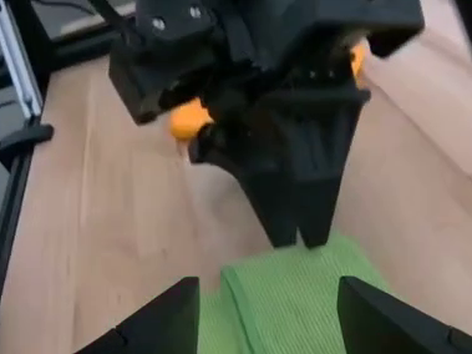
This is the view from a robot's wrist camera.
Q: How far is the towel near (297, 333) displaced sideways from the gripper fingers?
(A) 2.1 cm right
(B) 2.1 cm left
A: (A)
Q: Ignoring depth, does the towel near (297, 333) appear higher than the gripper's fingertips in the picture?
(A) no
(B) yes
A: (A)
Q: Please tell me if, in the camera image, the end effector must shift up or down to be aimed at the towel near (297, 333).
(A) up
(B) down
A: (B)
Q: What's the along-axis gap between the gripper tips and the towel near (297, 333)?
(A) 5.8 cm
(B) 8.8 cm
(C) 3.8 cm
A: (B)
